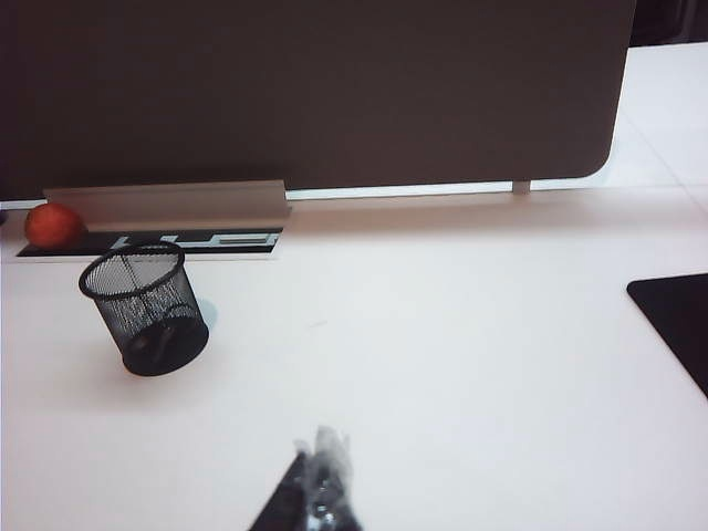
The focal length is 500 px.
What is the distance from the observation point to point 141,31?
618 mm

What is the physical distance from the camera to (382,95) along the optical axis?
24.60 inches

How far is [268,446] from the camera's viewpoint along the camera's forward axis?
39.8cm

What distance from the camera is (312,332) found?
50.4 cm

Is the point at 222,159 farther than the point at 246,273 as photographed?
Yes

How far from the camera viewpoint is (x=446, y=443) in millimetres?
383

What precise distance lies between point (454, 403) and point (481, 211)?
1.054ft

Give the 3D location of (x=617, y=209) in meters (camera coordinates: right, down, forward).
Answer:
(0.322, -0.068, 0.632)

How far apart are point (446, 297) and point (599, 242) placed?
0.650 feet

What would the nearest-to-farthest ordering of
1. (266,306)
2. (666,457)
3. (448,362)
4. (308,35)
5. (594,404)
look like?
(666,457), (594,404), (448,362), (266,306), (308,35)

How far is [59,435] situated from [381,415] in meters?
0.274

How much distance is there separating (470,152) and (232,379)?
41.0 cm

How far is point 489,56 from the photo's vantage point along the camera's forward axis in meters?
0.582

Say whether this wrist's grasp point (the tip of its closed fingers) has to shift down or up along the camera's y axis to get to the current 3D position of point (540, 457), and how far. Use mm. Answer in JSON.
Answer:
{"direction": "down", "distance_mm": 103}

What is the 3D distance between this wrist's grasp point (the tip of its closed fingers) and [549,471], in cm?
31.5

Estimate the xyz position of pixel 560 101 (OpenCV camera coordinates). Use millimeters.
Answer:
(238, -194, 602)

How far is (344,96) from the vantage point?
0.632 metres

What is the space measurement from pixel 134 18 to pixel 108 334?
37.9cm

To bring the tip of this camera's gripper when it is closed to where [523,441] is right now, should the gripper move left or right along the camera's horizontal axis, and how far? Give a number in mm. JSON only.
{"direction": "right", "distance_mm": 131}

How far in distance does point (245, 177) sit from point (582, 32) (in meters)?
0.461

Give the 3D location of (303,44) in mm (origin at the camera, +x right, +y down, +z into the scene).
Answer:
(-67, -261, 601)

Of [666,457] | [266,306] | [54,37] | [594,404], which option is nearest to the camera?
[666,457]

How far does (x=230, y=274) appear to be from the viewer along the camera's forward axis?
0.606 metres

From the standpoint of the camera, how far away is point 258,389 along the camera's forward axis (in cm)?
44.8

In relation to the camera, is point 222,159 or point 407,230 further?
point 222,159

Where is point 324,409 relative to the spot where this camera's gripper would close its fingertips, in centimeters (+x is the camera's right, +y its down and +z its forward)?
(-2.1, 8.5, 32.6)

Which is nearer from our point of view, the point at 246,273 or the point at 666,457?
the point at 666,457
